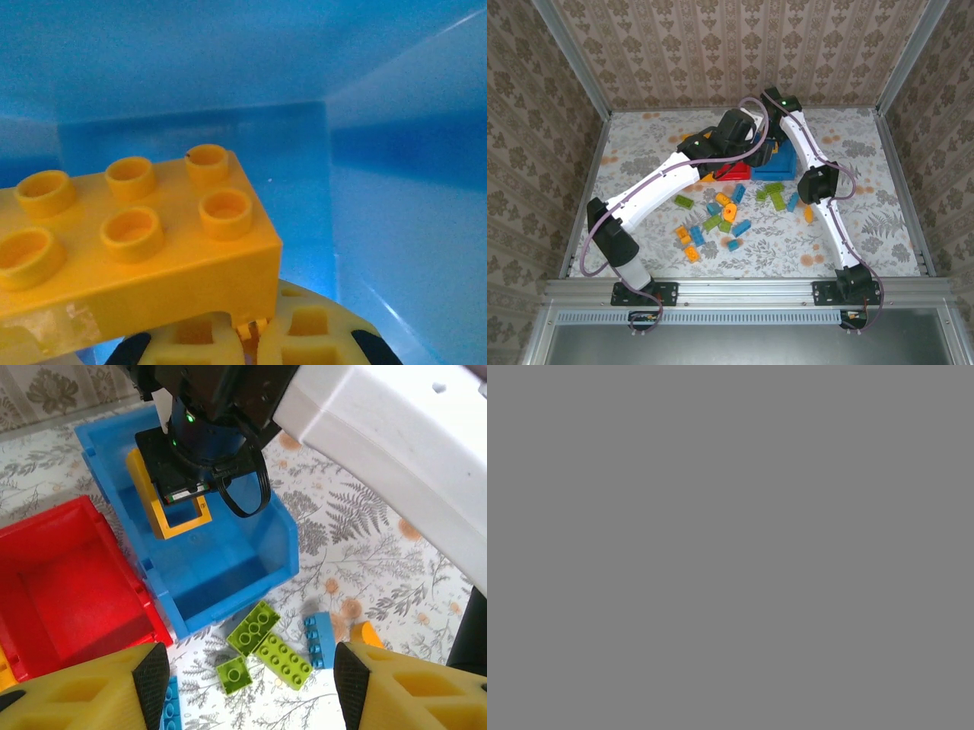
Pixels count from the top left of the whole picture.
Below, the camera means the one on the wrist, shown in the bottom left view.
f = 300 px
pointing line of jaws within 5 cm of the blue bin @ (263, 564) no
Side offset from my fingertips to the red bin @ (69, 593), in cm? Looks like 20.9 cm left.
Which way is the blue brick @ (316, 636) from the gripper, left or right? Right.
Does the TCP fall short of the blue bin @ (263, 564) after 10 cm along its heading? yes
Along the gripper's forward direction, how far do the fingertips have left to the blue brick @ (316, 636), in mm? Close to 197 mm.
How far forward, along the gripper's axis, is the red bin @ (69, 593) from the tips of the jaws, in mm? The red bin @ (69, 593) is 215 mm ahead.
